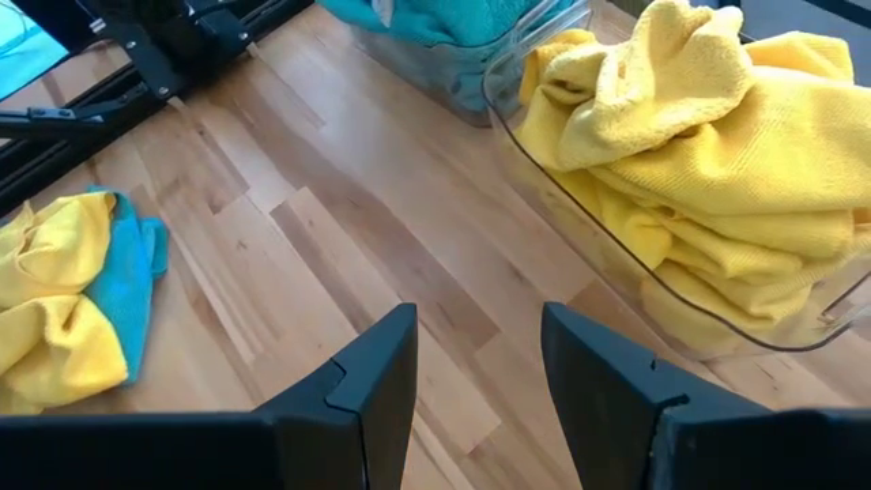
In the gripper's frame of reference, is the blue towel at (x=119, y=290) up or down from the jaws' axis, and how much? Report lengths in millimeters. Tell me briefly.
Shift 116 millimeters down.

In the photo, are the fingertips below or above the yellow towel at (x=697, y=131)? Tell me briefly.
In the photo, the fingertips are below the yellow towel at (x=697, y=131).

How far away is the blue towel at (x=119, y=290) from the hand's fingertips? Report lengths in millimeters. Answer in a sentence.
The blue towel at (x=119, y=290) is located 406 millimeters from the end effector's fingertips.

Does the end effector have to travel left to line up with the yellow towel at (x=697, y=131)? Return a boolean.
false

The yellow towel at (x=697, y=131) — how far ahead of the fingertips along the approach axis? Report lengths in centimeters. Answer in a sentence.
Ignoring sideways offset, the yellow towel at (x=697, y=131) is ahead of the fingertips along the approach axis by 15.7 centimeters.

